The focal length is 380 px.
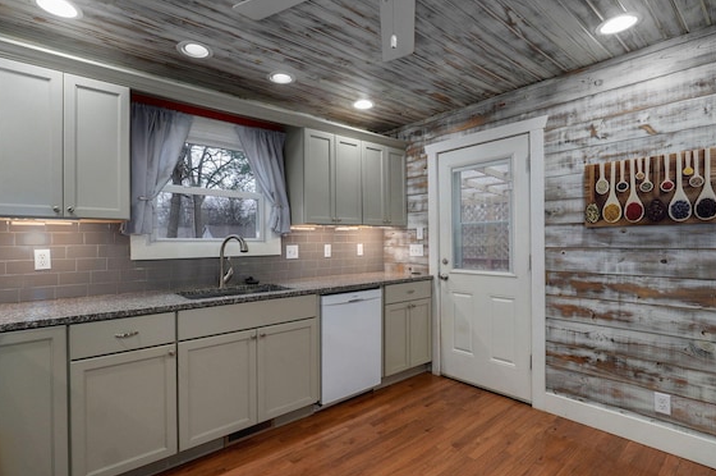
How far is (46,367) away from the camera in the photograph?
1.70m

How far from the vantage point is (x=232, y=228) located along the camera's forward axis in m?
3.04

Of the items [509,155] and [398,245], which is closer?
[509,155]

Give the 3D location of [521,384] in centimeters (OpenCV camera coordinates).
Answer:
(126, 114, 304)

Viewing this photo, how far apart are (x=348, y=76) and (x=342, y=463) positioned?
8.22 ft

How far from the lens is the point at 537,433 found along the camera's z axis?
102 inches

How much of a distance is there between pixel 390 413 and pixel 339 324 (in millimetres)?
753

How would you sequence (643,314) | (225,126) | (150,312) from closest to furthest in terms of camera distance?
1. (150,312)
2. (643,314)
3. (225,126)

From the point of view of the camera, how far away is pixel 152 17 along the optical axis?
193 cm

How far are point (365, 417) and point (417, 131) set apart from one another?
2633 mm

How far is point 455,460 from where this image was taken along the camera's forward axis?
2266mm

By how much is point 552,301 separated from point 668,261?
0.72 m

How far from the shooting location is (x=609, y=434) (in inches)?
101

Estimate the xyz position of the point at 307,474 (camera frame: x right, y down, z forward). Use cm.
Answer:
(-28, 131, 211)

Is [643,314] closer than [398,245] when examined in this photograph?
Yes

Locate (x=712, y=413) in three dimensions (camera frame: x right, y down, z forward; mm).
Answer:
(1983, 986, 2234)

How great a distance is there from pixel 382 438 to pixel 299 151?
222cm

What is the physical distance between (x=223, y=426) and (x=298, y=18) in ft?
7.72

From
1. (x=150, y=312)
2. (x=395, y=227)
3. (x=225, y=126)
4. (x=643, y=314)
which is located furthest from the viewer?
(x=395, y=227)

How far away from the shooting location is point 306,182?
315 centimetres

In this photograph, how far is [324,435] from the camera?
2523 millimetres

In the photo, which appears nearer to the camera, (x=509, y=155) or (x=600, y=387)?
(x=600, y=387)

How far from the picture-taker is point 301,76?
8.83 ft
